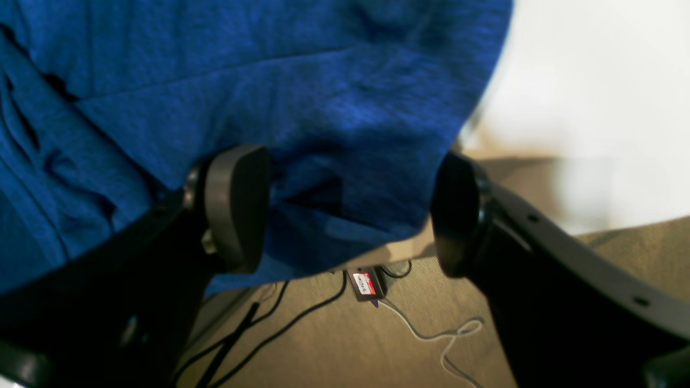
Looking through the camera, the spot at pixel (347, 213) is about 10.2 cm away.
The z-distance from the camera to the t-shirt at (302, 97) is 9.8 cm.
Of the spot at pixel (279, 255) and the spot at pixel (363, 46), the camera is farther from the spot at pixel (279, 255).
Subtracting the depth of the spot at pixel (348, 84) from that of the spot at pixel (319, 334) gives 104.0 cm.
